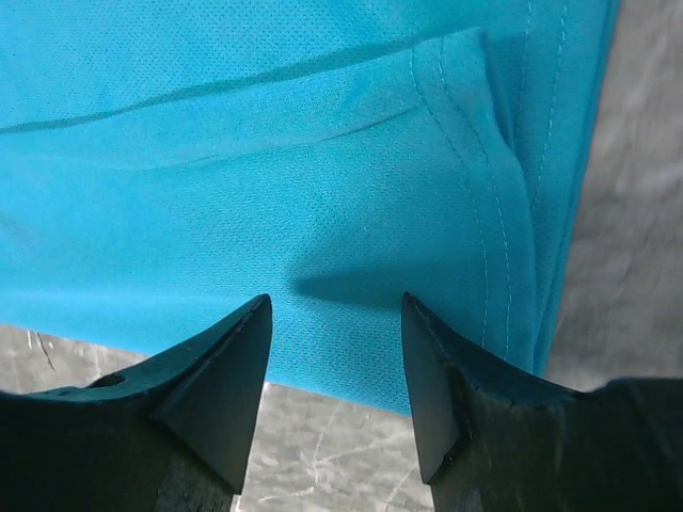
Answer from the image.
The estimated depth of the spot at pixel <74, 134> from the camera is 17.1 cm.
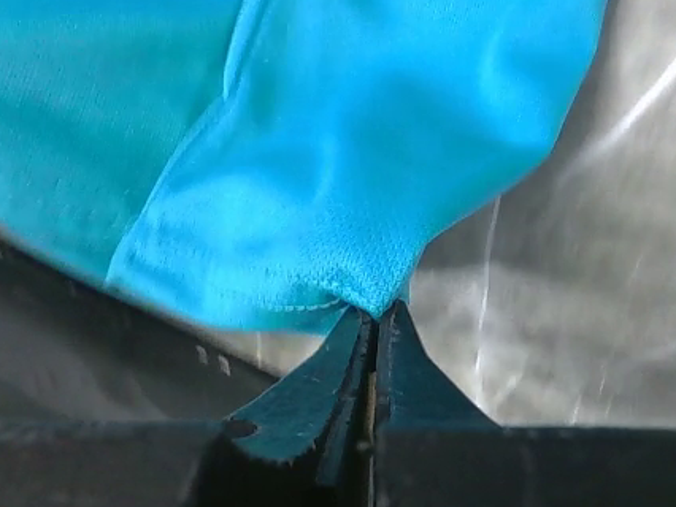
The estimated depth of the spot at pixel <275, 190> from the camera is 16.1 cm.
